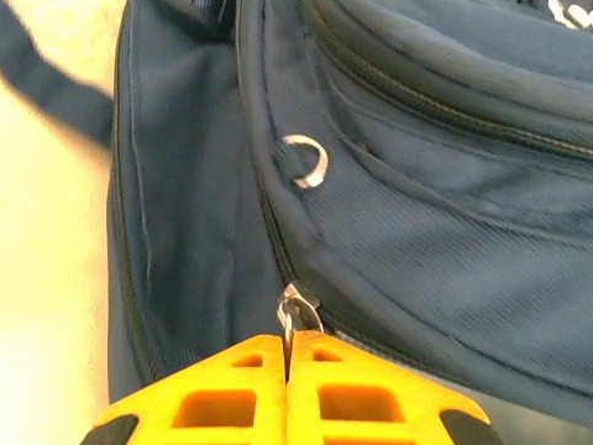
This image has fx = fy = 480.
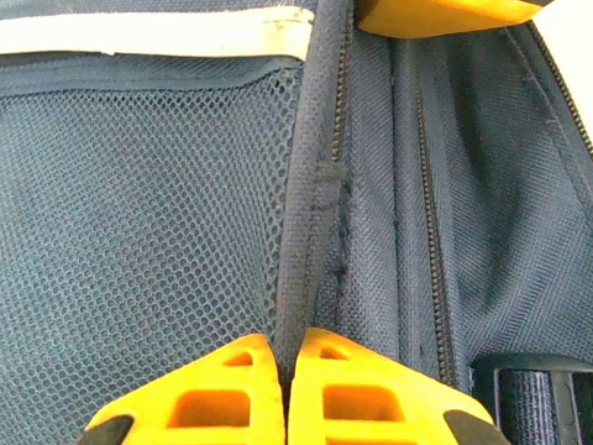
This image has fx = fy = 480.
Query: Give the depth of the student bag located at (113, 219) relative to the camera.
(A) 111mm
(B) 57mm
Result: (A)
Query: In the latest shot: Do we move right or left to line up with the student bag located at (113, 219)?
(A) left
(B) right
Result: (A)
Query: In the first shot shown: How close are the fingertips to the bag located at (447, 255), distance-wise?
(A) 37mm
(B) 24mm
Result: (A)
